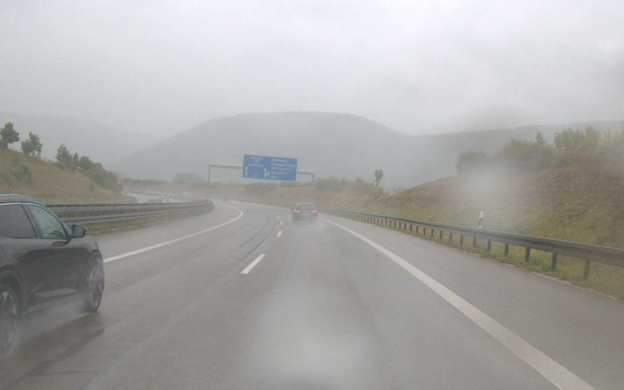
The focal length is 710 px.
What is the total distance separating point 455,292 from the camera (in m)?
12.1

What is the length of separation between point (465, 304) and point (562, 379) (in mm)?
4704

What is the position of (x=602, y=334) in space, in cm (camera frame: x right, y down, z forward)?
(337, 155, 803)

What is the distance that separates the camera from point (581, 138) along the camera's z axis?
132 ft

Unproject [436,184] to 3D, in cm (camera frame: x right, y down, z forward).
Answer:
(1195, -93, 6698)

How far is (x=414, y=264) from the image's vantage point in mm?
17790

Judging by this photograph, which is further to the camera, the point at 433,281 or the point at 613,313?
the point at 433,281

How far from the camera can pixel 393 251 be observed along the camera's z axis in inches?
874

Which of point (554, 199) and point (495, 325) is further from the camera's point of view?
point (554, 199)

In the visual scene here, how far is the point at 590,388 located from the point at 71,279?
5.84m

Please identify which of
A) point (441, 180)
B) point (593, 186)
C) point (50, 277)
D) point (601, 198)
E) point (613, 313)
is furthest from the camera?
point (441, 180)

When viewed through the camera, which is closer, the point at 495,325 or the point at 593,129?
the point at 495,325

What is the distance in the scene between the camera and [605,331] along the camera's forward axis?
323 inches

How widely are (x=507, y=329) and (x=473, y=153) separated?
52899 millimetres

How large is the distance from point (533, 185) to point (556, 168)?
2.54m

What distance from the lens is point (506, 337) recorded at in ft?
26.3

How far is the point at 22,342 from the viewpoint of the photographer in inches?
291

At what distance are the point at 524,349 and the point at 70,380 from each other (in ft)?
14.7

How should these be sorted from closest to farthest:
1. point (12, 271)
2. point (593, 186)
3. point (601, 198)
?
point (12, 271) → point (601, 198) → point (593, 186)

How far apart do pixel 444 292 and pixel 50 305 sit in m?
6.56

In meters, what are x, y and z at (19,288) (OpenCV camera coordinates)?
(-2.91, 0.89, 7.18)

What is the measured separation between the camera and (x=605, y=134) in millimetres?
34149

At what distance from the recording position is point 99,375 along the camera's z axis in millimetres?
6209
